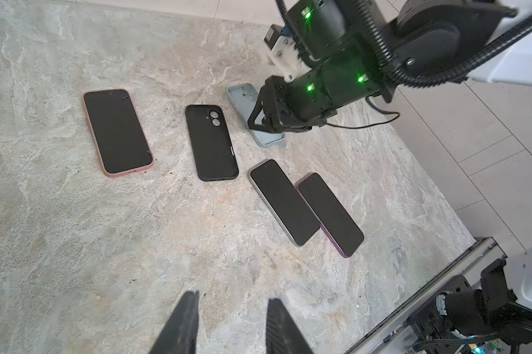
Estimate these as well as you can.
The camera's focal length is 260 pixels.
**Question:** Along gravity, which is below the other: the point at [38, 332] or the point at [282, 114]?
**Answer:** The point at [38, 332]

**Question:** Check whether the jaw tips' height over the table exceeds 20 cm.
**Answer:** Yes

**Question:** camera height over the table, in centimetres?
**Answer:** 36.9 cm

